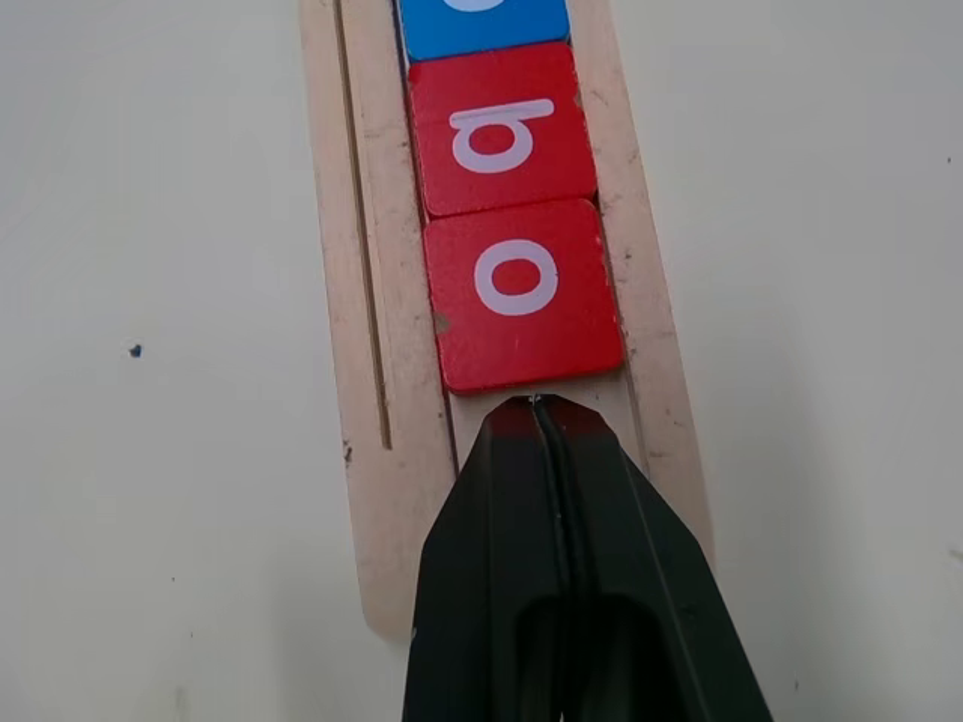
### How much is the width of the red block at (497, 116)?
3.2cm

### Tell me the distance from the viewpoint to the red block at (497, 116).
11.1cm

